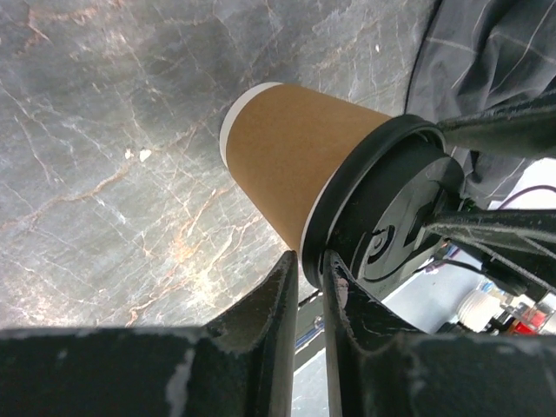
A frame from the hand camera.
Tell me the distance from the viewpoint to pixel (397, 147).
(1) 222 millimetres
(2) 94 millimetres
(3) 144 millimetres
3
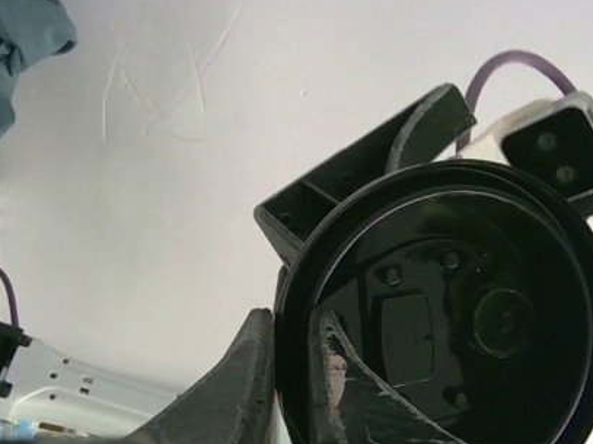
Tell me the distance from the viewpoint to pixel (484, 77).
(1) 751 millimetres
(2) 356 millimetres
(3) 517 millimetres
1
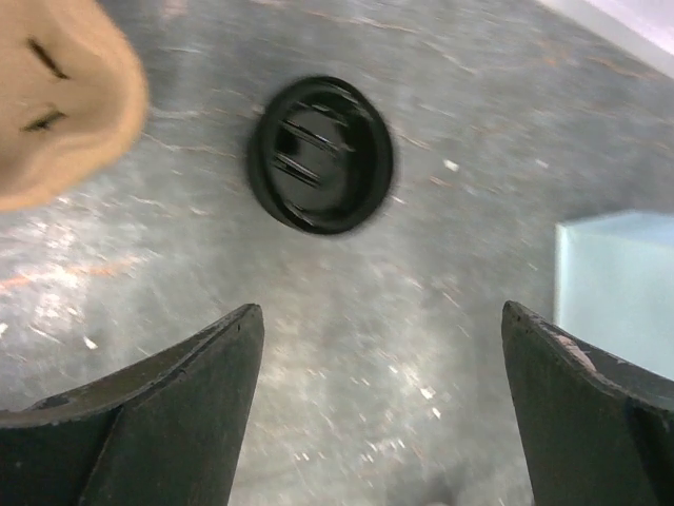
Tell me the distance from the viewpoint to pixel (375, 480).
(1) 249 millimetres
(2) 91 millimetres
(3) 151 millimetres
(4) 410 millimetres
4
